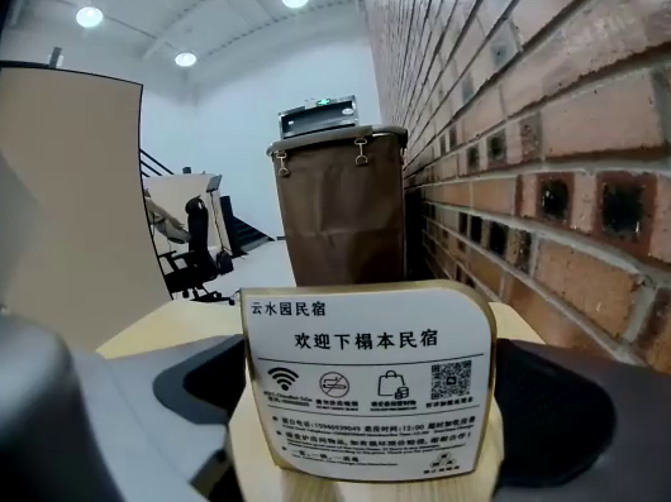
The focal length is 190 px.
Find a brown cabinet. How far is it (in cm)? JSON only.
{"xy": [342, 208], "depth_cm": 50.3}
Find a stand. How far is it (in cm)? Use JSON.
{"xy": [365, 382], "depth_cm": 7.0}
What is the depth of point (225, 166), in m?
4.17
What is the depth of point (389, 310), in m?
0.07
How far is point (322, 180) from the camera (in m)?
0.49
